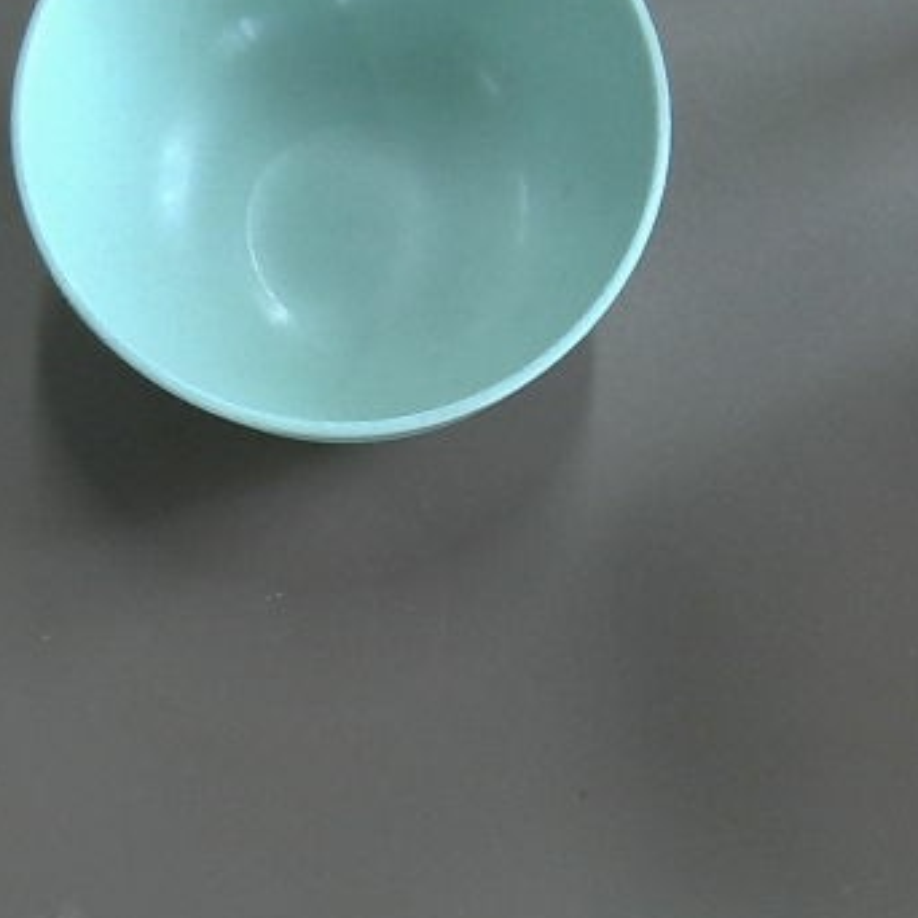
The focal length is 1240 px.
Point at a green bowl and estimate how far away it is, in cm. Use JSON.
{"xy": [342, 213], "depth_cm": 30.2}
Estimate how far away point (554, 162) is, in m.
0.284
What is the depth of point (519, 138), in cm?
29.1
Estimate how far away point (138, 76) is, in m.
0.276
